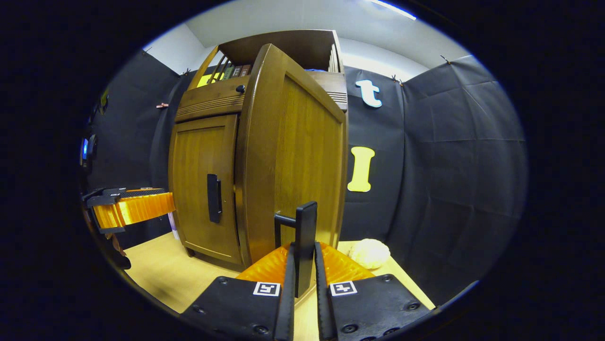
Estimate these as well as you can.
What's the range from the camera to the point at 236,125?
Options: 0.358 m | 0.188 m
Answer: 0.358 m
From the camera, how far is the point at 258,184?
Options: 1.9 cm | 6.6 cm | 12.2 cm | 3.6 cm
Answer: 12.2 cm
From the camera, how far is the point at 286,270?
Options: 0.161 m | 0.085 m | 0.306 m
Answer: 0.085 m
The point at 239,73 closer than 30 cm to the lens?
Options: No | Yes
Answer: No
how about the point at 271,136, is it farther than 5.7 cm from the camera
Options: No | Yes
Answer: Yes
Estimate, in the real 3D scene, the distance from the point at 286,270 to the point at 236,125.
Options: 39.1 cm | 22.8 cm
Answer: 39.1 cm
